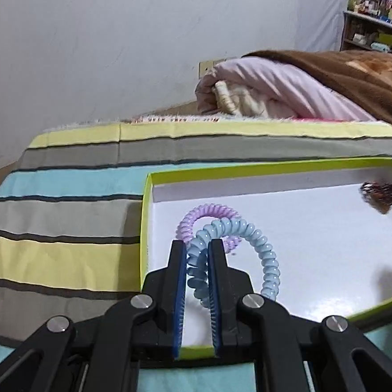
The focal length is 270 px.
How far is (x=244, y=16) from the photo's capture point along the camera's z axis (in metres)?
1.232

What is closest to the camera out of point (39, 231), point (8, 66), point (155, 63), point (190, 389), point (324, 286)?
point (190, 389)

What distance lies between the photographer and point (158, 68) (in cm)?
116.3

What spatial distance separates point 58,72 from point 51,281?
1024mm

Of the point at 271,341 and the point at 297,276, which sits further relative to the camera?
the point at 297,276

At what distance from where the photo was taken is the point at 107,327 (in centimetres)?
6.4

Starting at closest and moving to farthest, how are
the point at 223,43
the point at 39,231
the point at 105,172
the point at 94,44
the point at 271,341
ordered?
the point at 271,341
the point at 39,231
the point at 105,172
the point at 94,44
the point at 223,43

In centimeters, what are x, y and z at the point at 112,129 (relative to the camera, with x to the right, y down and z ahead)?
(-11.2, -8.8, 34.6)

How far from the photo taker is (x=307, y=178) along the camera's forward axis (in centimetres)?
25.6

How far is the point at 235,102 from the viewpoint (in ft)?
1.970

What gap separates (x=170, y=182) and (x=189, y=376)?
0.522 ft

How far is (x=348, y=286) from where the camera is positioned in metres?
0.181

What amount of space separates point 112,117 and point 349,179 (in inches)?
44.40

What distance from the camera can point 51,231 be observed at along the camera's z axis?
219 millimetres

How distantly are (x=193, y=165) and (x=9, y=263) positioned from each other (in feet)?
0.682

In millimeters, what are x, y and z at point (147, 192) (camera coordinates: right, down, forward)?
(-39, -3, 220)

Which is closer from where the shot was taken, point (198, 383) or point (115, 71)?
point (198, 383)

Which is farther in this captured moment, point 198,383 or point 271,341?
point 198,383

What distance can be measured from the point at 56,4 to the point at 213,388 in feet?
3.794

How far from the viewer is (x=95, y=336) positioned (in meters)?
0.064

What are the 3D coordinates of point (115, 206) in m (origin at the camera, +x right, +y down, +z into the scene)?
(-0.074, 0.010, 0.245)

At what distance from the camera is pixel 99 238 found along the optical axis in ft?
0.713

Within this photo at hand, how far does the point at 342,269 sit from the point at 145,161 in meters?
0.224
